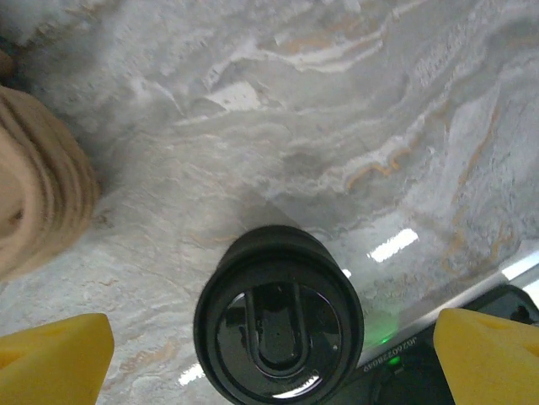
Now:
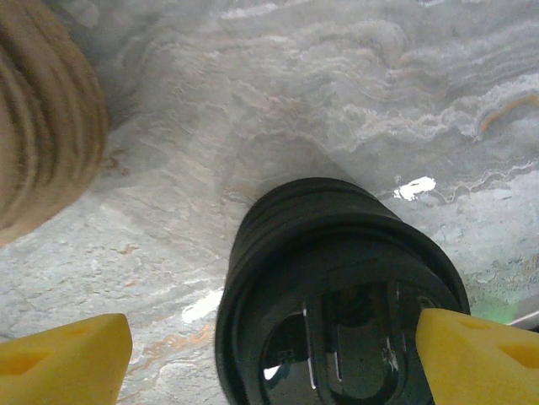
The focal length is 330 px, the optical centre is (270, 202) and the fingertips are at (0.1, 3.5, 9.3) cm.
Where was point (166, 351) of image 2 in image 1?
[138, 366]
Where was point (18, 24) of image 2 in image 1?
[48, 140]
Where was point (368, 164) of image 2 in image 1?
[275, 214]
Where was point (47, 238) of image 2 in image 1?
[53, 276]
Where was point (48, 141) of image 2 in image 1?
[60, 204]
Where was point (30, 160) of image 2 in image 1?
[49, 215]
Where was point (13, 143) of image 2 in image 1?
[42, 206]
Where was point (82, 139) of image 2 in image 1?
[80, 202]
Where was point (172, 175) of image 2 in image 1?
[143, 226]
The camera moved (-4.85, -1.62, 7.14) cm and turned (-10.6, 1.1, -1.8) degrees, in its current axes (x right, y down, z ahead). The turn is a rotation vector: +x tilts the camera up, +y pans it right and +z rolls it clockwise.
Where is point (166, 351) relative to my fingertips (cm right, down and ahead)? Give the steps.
Match in image 1: (138, 366)
Lens distortion: small
With the camera's turn undone = (138, 366) rotated by (10.6, -1.1, 1.8) degrees = (136, 293)
Shift in y = 293 − 351 = -58 px
Pixels from centre = 293 − 202 = 91 px
Depth = (focal length × move down − pixels from centre × move ahead) / shift = (330 × (-1.62) − 91 × 7.14) / (-58) = (-534.6 − 649.74) / (-58) = -1184.34 / (-58) = 20.4 cm
Right of the camera = (x − centre x) × depth / focal length = (166 − 270) × 20.4 / 330 = -6.4 cm
Down from the camera = (y − centre y) × depth / focal length = (351 − 202) × 20.4 / 330 = 9.2 cm
Offset = (right, down, depth) − fingertips = (-6.4, 9.2, 20.4) − (0.1, 3.5, 9.3) = (-6.5, 5.7, 11.1) cm
Between the fingers? no
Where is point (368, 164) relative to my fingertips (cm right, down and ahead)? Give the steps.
Match in image 1: (275, 214)
Lens distortion: small
With the camera's turn undone = (275, 214) rotated by (10.6, -1.1, 1.8) degrees = (269, 153)
Shift in x = 269 − 368 = -99 px
Pixels from centre = 269 − 270 = -1 px
Depth = (focal length × move right − pixels from centre × move ahead) / shift = (330 × (-4.85) − (-1) × 7.14) / (-99) = (-1600.5 − (-7.14)) / (-99) = -1593.36 / (-99) = 16.1 cm
Right of the camera = (x − centre x) × depth / focal length = (368 − 270) × 16.1 / 330 = 4.8 cm
Down from the camera = (y − centre y) × depth / focal length = (164 − 202) × 16.1 / 330 = -1.9 cm
Offset = (right, down, depth) − fingertips = (4.8, -1.9, 16.1) − (0.1, 3.5, 9.3) = (4.7, -5.4, 6.8) cm
Between the fingers? no
